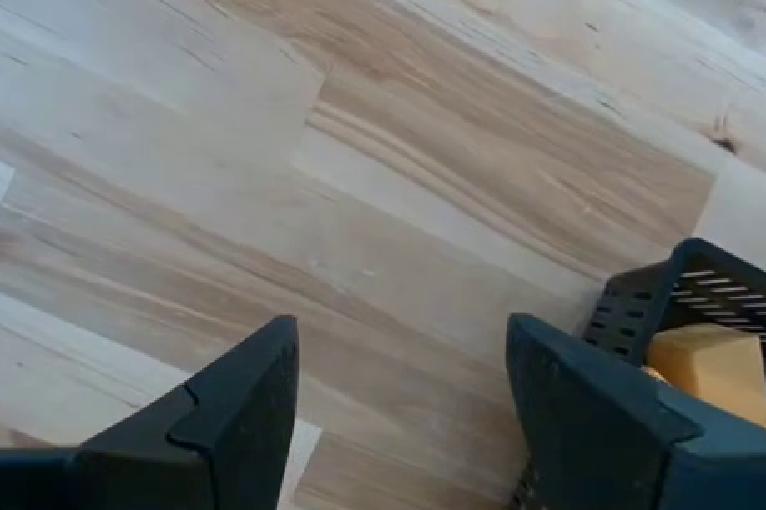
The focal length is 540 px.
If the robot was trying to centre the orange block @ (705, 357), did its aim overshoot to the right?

No.

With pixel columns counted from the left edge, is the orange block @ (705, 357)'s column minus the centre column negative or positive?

Positive.

